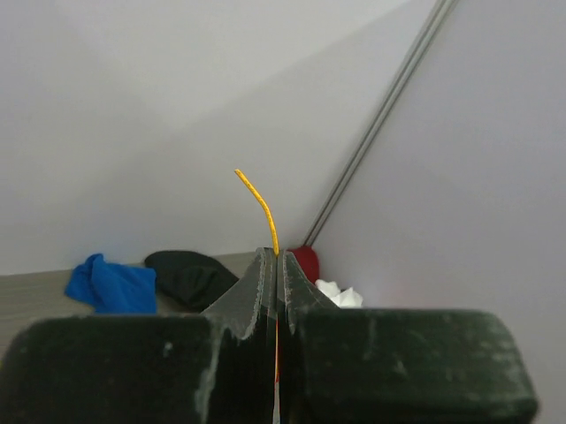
The point at <538, 256> sits 70.2 cm from the camera.
Between the point at <70, 66> and the point at <229, 87>, the nearer to the camera turns out to be the point at <70, 66>.
By my estimate, the point at <261, 34> is 67.7 cm from the camera.
distance from the point at <261, 34> to the point at <538, 256> is roughly 71.6 cm
